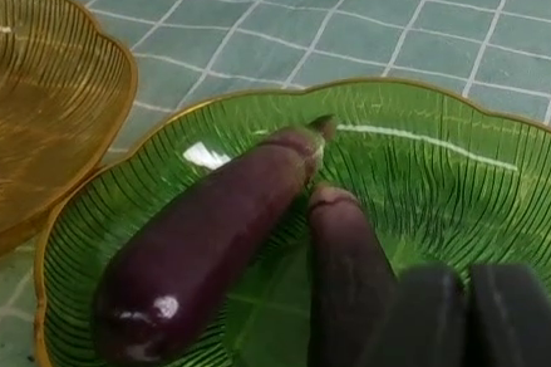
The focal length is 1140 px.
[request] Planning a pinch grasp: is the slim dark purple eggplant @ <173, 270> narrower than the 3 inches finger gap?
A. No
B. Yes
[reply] B
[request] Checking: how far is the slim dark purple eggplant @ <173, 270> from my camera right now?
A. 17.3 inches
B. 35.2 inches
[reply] A
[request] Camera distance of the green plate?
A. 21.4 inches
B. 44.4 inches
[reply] A
